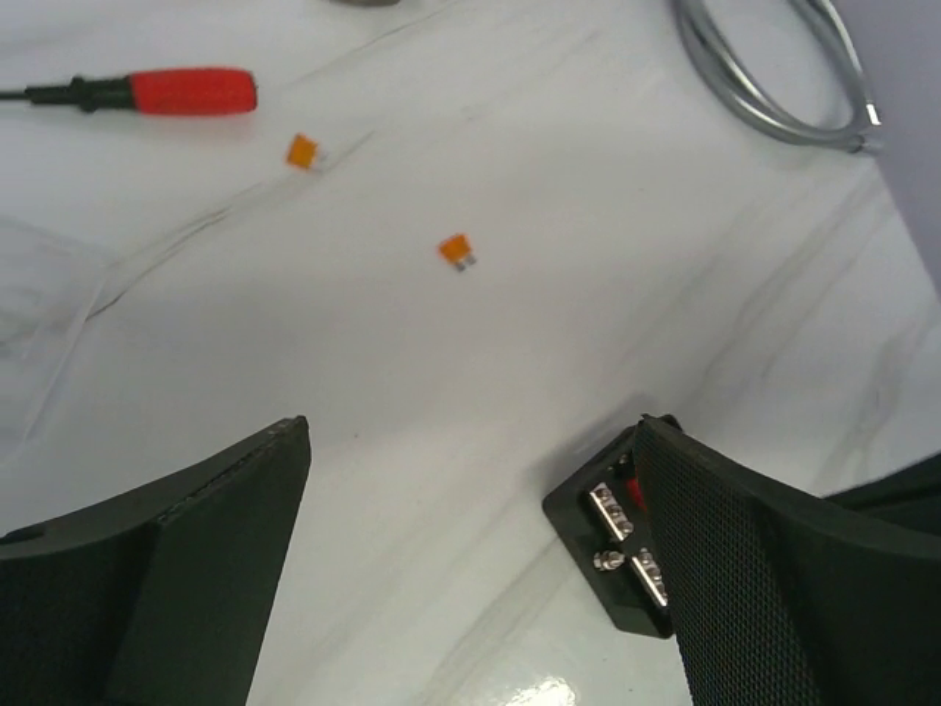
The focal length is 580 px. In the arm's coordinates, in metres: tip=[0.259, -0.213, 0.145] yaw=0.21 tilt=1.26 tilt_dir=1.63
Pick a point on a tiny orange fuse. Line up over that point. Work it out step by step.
Tiny orange fuse: at (456, 250)
Going straight down, the gripper lands at: (327, 485)
Offset right in the picture ~ 0.062 m
Offset up in the picture ~ 0.137 m
Picture right, in the arm's axes = (cos(yaw), sin(yaw)) = (cos(0.21), sin(0.21)) = (0.978, 0.208)
Picture up, in the arm's axes = (-sin(yaw), cos(yaw)) = (-0.208, 0.978)
Move = offset right * picture right + offset up * picture up = 0.062 * (0.978, 0.208) + 0.137 * (-0.208, 0.978) = (0.032, 0.147) m
Target = tip + move = (0.259, -0.213) + (0.032, 0.147) = (0.291, -0.066) m
Length of the move = sqrt(0.032**2 + 0.147**2) = 0.150 m
Lined up to begin with (within 0.02 m)? 0.150 >= 0.02, so no
